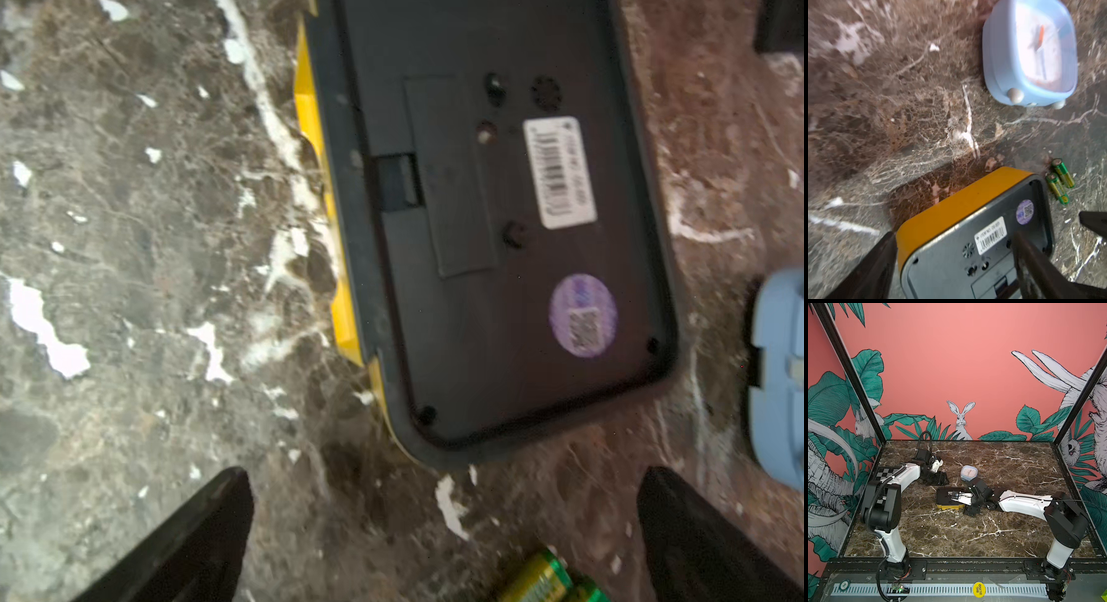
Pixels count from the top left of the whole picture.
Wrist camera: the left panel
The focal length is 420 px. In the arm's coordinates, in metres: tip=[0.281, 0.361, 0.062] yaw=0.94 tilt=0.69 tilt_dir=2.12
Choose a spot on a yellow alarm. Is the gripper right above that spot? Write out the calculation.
Yellow alarm: pixel (496, 178)
Going straight down, the gripper lands at: (433, 472)
Gap right in the image ≈ 0.019 m
Gap up in the image ≈ 0.074 m
Image right, in the arm's axes = (cos(yaw), sin(yaw)) = (cos(0.94), sin(0.94)) = (0.590, 0.808)
Image up, in the arm's axes = (-sin(yaw), cos(yaw)) = (-0.808, 0.590)
Move = gap right × image right + gap up × image up = 0.019 × (0.590, 0.808) + 0.074 × (-0.808, 0.590) = (-0.049, 0.059) m
Target = tip + move = (0.281, 0.361) + (-0.049, 0.059) = (0.232, 0.420) m
Length of the move = √((-0.049)² + 0.059²) = 0.077 m
Lined up (within 0.02 m)? 0.077 ≥ 0.02, so no
